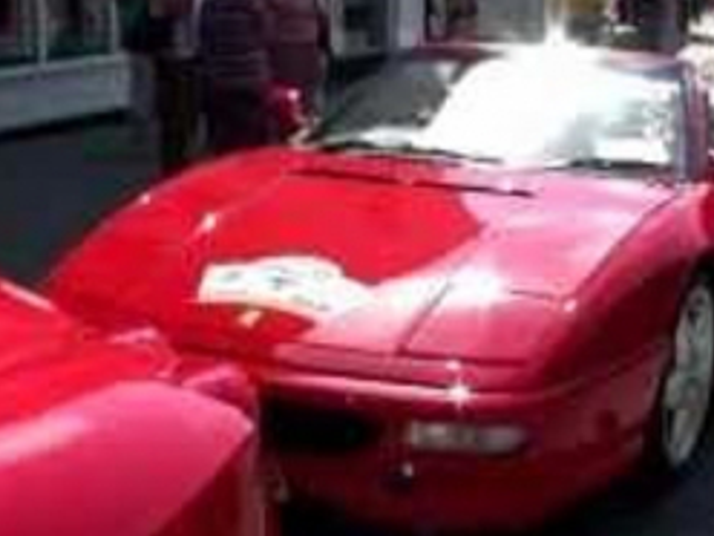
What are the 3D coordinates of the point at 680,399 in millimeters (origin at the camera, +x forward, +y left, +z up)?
(6151, -947, -383)

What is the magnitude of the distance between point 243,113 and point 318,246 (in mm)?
4016

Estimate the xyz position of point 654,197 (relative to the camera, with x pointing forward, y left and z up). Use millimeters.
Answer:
(6360, -897, 212)

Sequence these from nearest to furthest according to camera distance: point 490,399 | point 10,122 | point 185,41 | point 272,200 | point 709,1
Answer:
point 490,399, point 272,200, point 185,41, point 709,1, point 10,122

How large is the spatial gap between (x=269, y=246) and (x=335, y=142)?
49.1 inches

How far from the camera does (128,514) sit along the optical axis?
2.62m

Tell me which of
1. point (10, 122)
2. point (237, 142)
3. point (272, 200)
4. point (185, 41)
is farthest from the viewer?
point (10, 122)

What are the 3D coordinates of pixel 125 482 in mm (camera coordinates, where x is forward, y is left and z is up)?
(2671, 295, -273)

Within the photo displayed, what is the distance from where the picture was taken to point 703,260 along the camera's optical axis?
20.5 feet

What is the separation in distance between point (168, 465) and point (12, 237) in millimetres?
8263

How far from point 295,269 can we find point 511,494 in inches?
37.8

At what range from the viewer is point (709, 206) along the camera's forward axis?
6.50 meters

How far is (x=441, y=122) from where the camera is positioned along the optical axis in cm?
713

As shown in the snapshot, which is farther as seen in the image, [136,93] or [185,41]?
[136,93]

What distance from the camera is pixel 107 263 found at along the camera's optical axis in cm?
602

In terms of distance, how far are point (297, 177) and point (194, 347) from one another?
4.32 feet

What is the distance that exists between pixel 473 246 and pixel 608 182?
2.68 feet

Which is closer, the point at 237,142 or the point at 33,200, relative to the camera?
the point at 237,142

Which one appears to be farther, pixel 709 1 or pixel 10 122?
pixel 10 122

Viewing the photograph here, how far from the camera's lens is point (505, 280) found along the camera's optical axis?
5.62 m

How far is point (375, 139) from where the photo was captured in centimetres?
710

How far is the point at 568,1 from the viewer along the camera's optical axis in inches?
576

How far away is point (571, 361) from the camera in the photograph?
5365 millimetres
